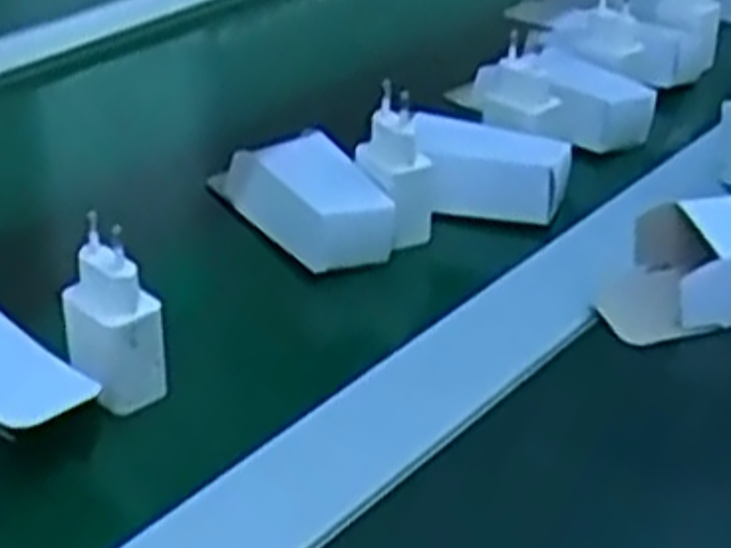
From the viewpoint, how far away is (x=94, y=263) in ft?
1.744

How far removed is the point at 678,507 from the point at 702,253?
11.4cm

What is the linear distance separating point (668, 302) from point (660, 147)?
13.65 inches

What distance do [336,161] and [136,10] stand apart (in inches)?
20.19

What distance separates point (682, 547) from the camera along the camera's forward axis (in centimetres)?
56.5

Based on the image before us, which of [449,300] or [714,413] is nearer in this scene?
[714,413]

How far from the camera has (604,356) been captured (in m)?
0.560

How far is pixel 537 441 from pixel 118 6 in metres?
0.689

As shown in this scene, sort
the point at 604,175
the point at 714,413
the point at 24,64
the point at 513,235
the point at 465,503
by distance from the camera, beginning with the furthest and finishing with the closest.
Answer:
1. the point at 24,64
2. the point at 604,175
3. the point at 513,235
4. the point at 465,503
5. the point at 714,413

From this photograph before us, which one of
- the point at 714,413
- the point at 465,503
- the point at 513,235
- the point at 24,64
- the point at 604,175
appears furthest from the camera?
the point at 24,64

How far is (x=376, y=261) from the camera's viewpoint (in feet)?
2.134

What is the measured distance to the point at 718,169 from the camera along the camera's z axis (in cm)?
72.1

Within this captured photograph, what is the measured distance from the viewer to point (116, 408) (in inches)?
21.50

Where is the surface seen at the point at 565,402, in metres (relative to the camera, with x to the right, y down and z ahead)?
(0.085, 0.054, 0.568)

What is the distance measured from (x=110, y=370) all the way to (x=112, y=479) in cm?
5.9

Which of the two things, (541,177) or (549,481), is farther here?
(541,177)

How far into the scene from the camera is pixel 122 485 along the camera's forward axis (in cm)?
58.2

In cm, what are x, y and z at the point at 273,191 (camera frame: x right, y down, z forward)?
(-4.7, -4.2, 67.1)

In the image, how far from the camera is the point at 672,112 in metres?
0.869

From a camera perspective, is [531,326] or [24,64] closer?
[531,326]

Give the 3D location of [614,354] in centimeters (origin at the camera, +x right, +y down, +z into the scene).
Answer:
(10.5, 3.4, 56.2)

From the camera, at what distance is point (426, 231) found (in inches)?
26.84

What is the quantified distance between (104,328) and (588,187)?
1.144 ft
